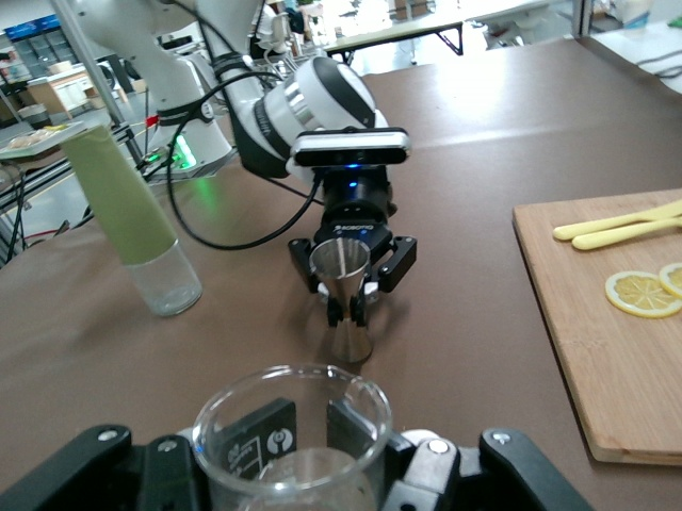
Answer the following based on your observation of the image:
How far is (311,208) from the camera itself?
2.282 ft

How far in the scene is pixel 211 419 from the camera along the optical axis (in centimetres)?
12.1

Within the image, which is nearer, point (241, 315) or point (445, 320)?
point (445, 320)

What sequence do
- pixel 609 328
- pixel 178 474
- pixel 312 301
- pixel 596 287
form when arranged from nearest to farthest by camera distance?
pixel 178 474
pixel 609 328
pixel 596 287
pixel 312 301

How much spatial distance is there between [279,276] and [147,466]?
45.9 cm

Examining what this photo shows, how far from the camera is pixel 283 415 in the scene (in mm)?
137

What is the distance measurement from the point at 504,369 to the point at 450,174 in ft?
1.353

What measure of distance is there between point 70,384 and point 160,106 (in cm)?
68.8

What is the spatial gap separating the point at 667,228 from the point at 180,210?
0.775 meters

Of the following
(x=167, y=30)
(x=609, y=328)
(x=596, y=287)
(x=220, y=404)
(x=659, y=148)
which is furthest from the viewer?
(x=167, y=30)

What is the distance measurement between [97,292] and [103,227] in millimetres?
199

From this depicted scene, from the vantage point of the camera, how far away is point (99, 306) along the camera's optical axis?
584 mm

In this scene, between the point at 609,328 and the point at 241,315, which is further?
the point at 241,315

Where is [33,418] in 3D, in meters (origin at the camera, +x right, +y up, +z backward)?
(-0.325, -0.170, -0.428)

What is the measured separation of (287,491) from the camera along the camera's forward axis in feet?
0.297

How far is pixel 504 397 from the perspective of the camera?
334 mm

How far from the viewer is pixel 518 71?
111.1cm

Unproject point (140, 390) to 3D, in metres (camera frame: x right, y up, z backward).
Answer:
(-0.214, -0.140, -0.430)

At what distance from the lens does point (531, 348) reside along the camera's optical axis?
36.8 cm

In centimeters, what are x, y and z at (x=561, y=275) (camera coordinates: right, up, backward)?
(21.7, -1.8, -41.0)

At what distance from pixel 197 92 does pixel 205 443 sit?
3.222ft

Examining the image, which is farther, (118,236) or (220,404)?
(118,236)

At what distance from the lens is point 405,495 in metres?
0.082
